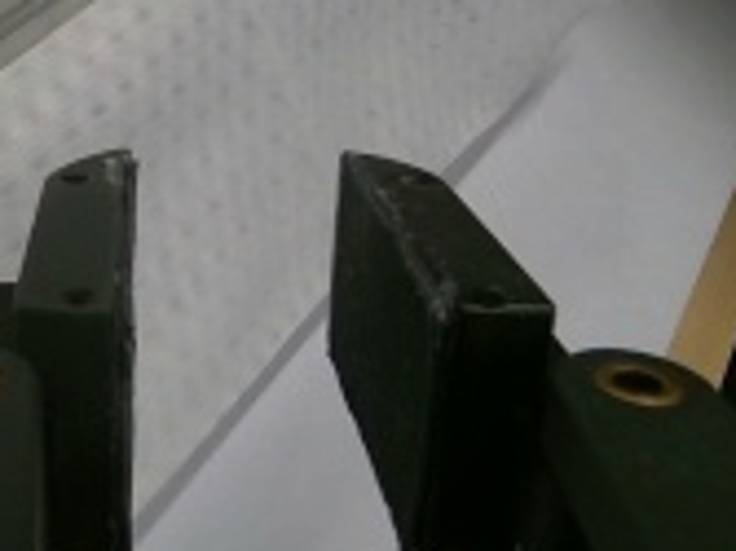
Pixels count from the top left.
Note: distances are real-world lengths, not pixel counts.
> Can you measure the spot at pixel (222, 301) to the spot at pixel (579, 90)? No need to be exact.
6 inches
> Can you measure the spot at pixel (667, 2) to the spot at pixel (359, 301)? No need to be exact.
11 inches
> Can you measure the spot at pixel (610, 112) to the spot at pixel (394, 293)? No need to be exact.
9 inches
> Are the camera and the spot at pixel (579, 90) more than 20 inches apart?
no
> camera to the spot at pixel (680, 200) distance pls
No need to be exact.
12 inches
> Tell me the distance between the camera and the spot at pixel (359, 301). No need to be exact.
4 inches
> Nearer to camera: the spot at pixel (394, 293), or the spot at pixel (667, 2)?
the spot at pixel (394, 293)
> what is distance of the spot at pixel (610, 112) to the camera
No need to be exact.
12 inches
